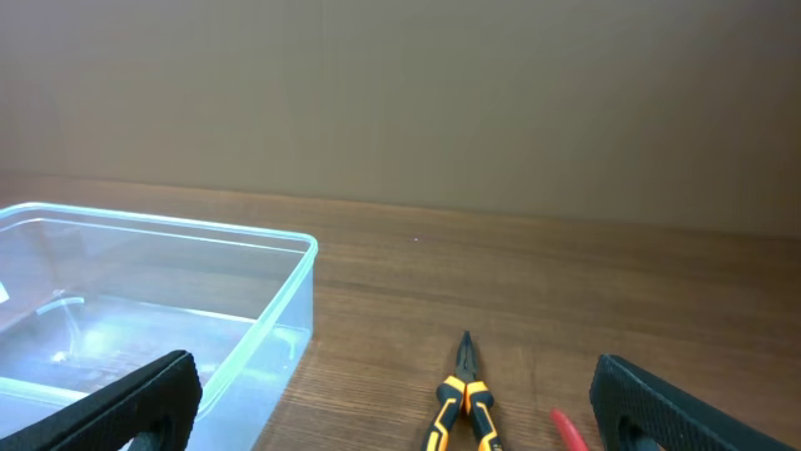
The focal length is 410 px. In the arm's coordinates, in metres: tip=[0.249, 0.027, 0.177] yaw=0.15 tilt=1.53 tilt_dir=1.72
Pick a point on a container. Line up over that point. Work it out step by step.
Container: at (132, 286)
Spot straight below the gripper: below the image
Error right in the image ≈ -0.259 m
Error up in the image ≈ 0.256 m
Image right, in the arm's axes = (cos(yaw), sin(yaw)) = (cos(0.15), sin(0.15)) = (0.989, 0.149)
Image up, in the arm's axes = (-sin(yaw), cos(yaw)) = (-0.149, 0.989)
Move = error right * image right + error up * image up = -0.259 * (0.989, 0.149) + 0.256 * (-0.149, 0.989) = (-0.294, 0.215) m
New position = tip + move = (0.249, 0.027) + (-0.294, 0.215) = (-0.045, 0.242) m
Distance to move = sqrt((-0.294)^2 + 0.215^2) = 0.364 m
Already lined up (within 0.02 m)? 0.364 >= 0.02, so no
